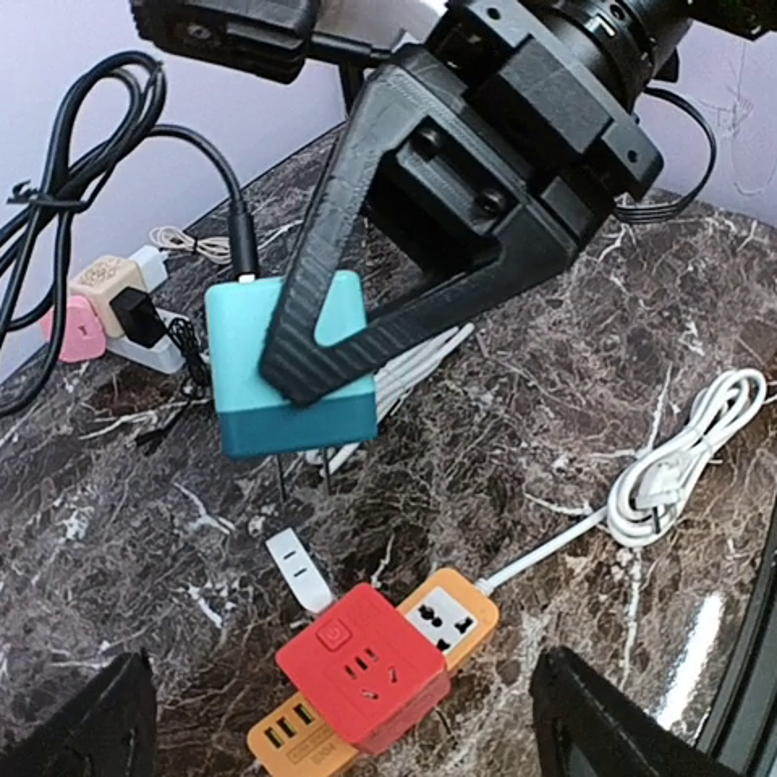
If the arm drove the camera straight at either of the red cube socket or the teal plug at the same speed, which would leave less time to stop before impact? the teal plug
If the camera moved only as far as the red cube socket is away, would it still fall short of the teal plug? no
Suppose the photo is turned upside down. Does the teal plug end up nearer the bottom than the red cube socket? yes
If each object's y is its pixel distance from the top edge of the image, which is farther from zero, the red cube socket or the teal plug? the red cube socket
